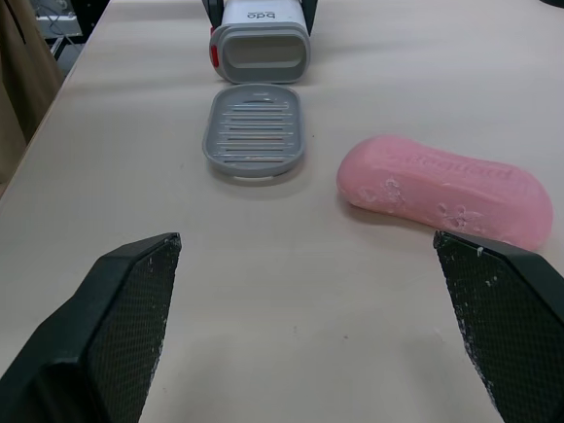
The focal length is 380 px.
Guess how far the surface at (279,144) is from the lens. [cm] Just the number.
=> 21.1
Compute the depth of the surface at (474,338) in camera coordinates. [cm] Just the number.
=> 8.5
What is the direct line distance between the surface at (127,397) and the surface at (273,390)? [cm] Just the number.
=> 5.6
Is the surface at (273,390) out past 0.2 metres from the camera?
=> no
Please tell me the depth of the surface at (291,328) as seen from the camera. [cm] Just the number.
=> 12.8
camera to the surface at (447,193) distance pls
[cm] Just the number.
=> 15.8
